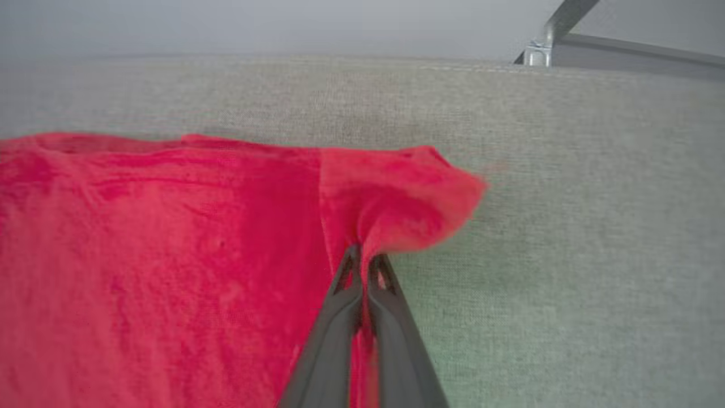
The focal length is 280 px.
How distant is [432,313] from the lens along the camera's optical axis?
0.144 metres

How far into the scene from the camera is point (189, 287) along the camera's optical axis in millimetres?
147

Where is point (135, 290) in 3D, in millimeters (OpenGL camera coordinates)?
(-124, -48, -150)

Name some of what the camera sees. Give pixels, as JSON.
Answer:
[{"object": "garment", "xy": [408, 198]}]

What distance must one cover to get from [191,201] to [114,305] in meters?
0.073

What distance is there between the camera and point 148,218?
14.8 centimetres

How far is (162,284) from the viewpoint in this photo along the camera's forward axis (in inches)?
5.88

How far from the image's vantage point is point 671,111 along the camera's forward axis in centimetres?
14.8

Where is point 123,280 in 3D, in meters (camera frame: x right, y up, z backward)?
(-0.131, -0.043, -0.149)

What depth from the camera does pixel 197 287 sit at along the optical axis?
0.480 ft

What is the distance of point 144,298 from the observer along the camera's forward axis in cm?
14.9

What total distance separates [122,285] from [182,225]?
0.049 m

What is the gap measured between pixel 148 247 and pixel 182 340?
0.053m

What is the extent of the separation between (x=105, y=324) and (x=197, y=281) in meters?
0.056

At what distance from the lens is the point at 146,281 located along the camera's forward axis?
0.150 metres
